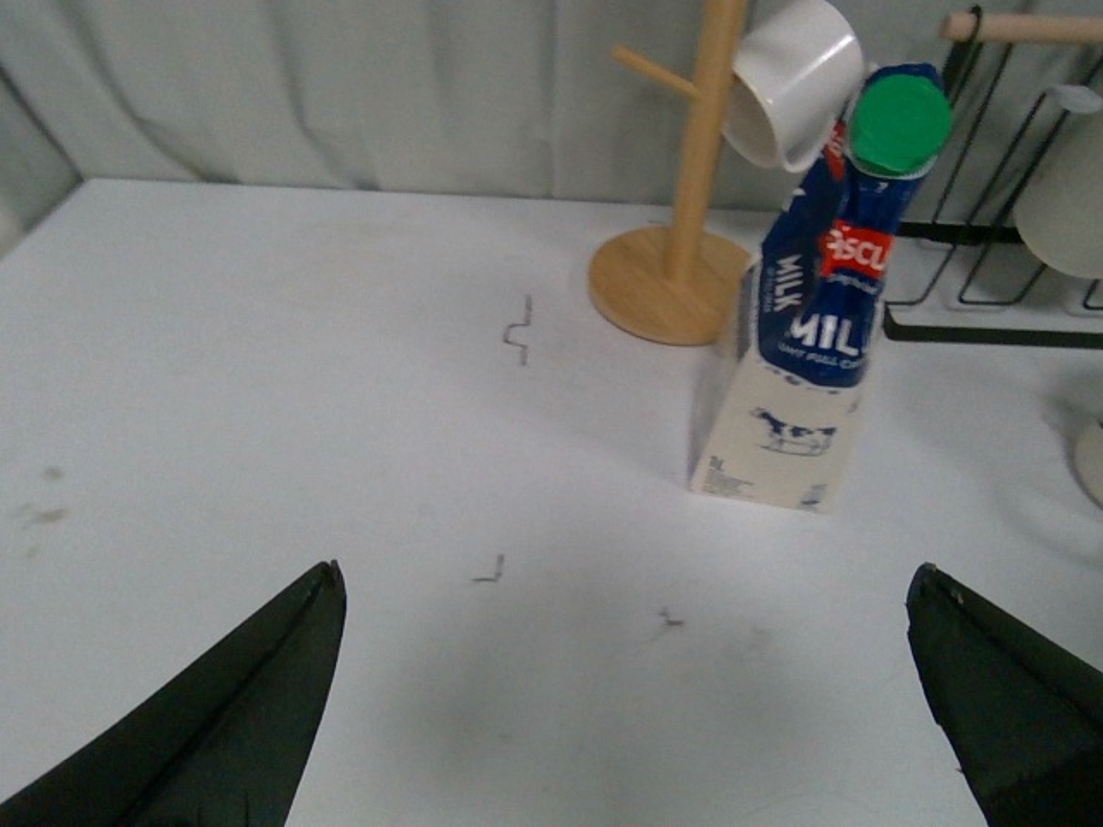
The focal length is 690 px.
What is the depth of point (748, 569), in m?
0.337
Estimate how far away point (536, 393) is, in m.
0.418
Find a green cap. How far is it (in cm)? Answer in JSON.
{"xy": [902, 116], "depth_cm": 21.8}
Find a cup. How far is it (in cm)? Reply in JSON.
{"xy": [798, 68], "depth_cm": 36.6}
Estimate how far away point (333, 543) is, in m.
0.344
